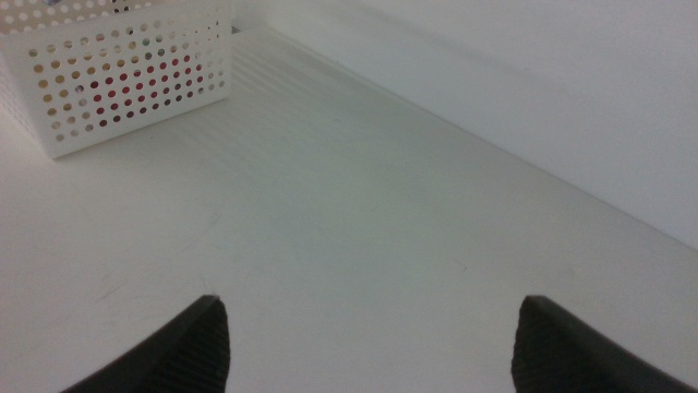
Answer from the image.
<question>Work out which of the surface at (530, 210) and the surface at (125, 234) is closer to the camera. Answer in a sentence.</question>
<answer>Of the surface at (530, 210) and the surface at (125, 234), the shallower in depth is the surface at (125, 234).</answer>
<question>Find the distance between the surface at (380, 70) and the camera. No need to be exact. Answer in a sentence.</question>
<answer>The surface at (380, 70) sits 735 mm from the camera.</answer>
<question>Can you tell how far the surface at (347, 326) is from the camera? No need to be exact. Answer in a sentence.</question>
<answer>The z-distance from the camera to the surface at (347, 326) is 425 mm.</answer>
<question>If I'm looking through this camera, how far away is the surface at (63, 162)? No need to be exact. Answer in a sentence.</question>
<answer>The surface at (63, 162) lies at roughly 555 mm from the camera.</answer>
<question>Measure how far the surface at (347, 326) and the surface at (380, 70) are from each other. No need to be exact. Answer in a sentence.</question>
<answer>Taking depth into account, the surface at (347, 326) and the surface at (380, 70) are 433 mm apart.</answer>
<question>Is it more than 1000 mm from the camera to the surface at (169, 73)? Yes or no?</question>
<answer>no</answer>
